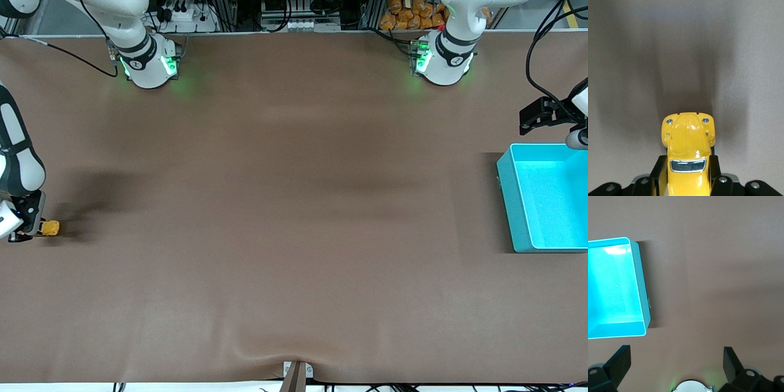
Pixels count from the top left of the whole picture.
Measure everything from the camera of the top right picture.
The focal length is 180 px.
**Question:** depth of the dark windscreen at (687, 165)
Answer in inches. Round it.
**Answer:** 5 inches

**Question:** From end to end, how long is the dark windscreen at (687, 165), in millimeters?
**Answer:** 26 millimeters

